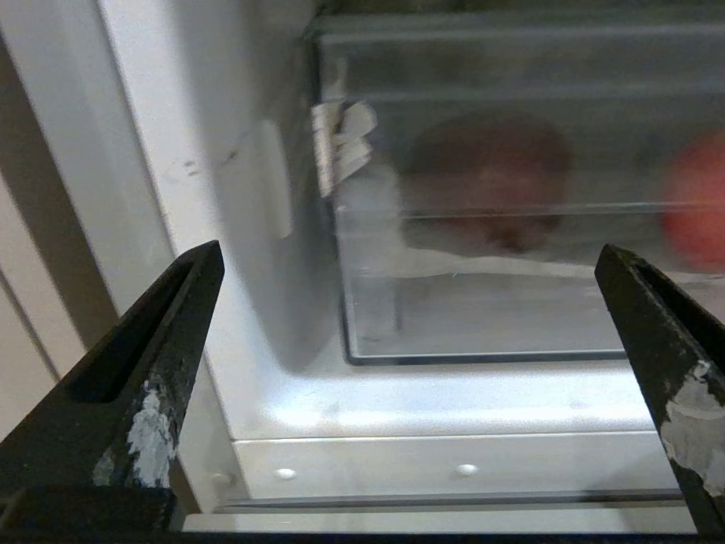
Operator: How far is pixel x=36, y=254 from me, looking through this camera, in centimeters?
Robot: 18.6 cm.
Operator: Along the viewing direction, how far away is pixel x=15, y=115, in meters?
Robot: 0.164 m.
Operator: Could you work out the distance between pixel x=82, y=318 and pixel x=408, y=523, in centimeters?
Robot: They're about 17.4 cm apart.
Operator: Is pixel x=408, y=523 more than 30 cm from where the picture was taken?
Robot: no
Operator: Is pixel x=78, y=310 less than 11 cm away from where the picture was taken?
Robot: no
